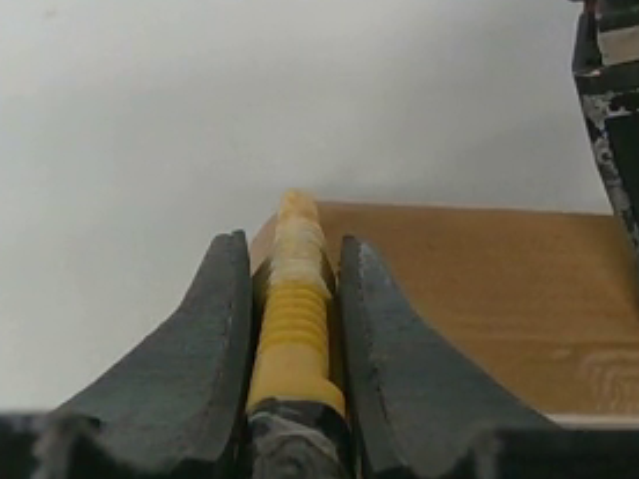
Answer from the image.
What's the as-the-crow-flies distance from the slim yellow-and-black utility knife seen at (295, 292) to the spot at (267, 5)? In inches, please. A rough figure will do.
around 10 inches

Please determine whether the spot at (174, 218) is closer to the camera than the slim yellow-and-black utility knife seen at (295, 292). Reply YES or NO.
NO

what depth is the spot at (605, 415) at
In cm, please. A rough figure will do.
around 23 centimetres

